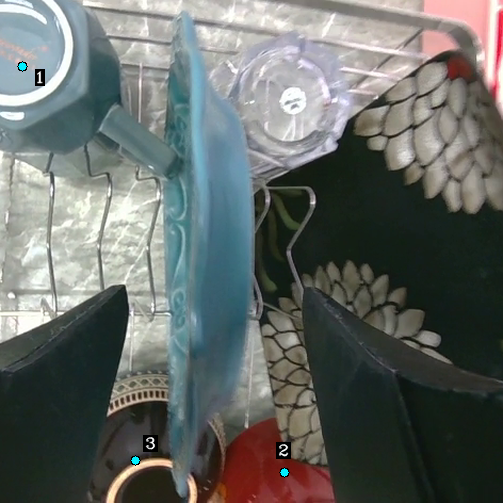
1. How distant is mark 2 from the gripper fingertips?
19.8 cm
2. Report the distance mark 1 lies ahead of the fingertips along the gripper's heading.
7.3 cm
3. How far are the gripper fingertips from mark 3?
15.4 cm
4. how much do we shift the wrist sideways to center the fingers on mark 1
7.4 cm left
